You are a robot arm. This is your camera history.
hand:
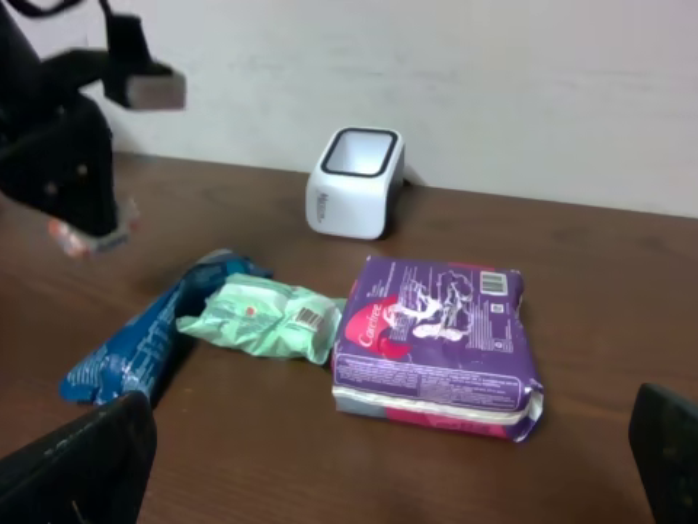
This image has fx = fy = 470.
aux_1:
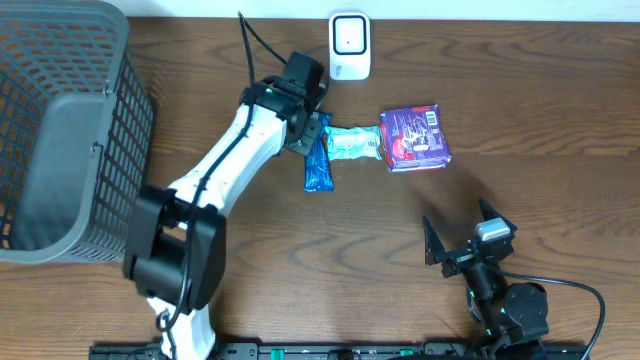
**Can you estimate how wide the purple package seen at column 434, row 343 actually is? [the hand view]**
In reality, the purple package seen at column 434, row 343 is 11.5 cm wide.

